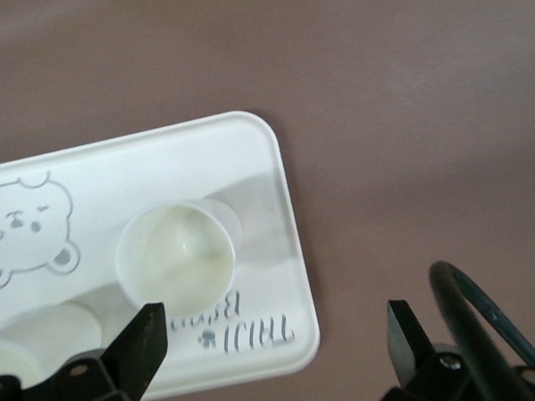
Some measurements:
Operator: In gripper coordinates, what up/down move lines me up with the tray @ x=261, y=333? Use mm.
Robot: 98 mm down
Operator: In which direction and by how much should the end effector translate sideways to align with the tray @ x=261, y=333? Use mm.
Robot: 22 mm left
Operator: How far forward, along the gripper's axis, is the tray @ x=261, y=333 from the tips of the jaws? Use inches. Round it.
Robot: 6 in
